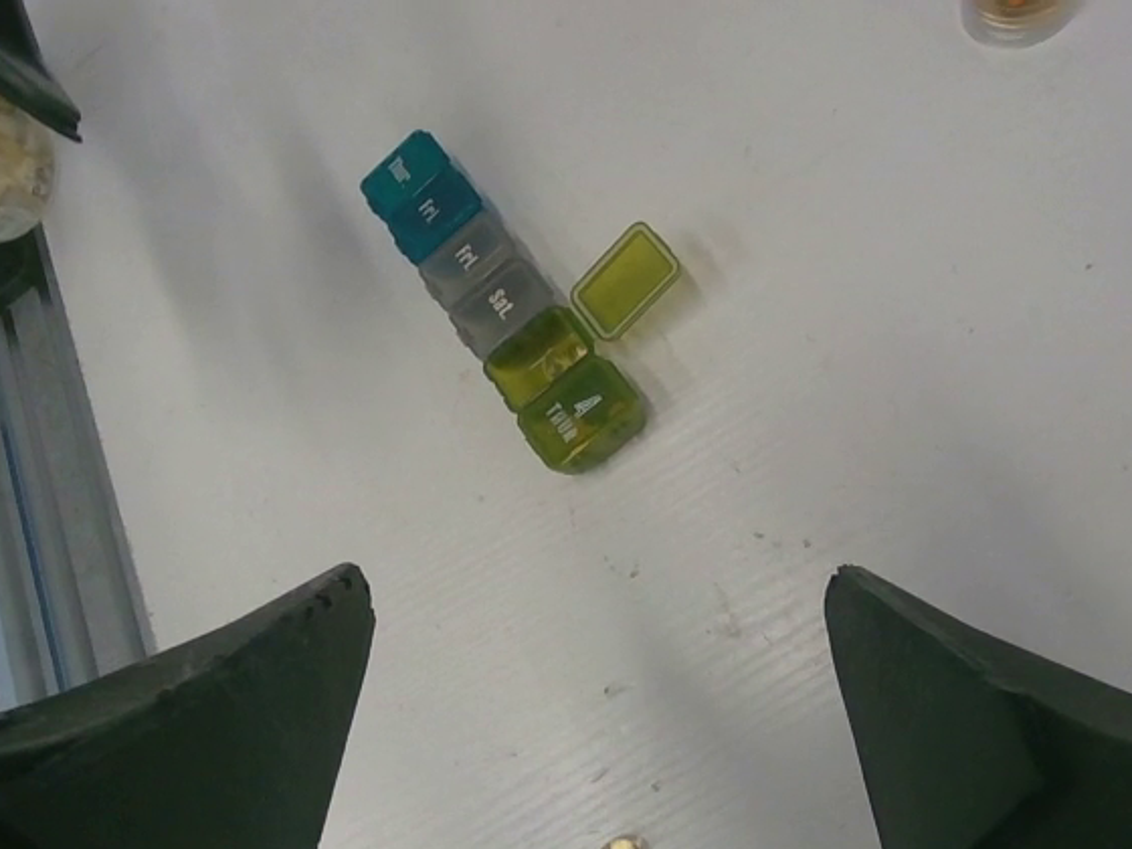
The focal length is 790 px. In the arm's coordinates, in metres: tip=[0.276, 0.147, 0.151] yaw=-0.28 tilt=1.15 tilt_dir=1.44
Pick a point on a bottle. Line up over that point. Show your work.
Bottle: pixel (5, 146)
Going straight down, the gripper lands at: (730, 632)
Gap right in the picture: about -0.159 m
Gap up in the picture: about 0.120 m
Picture right, in the arm's axes = (cos(yaw), sin(yaw)) = (cos(-0.28), sin(-0.28)) = (0.961, -0.276)
Picture up, in the arm's axes = (-sin(yaw), cos(yaw)) = (0.276, 0.961)
Move = gap right * picture right + gap up * picture up = -0.159 * (0.961, -0.276) + 0.120 * (0.276, 0.961) = (-0.120, 0.159) m
Target = tip + move = (0.276, 0.147) + (-0.120, 0.159) = (0.156, 0.306) m
Length of the move = sqrt((-0.120)^2 + 0.159^2) = 0.199 m
Already lined up (within 0.02 m)? 0.199 >= 0.02, so no
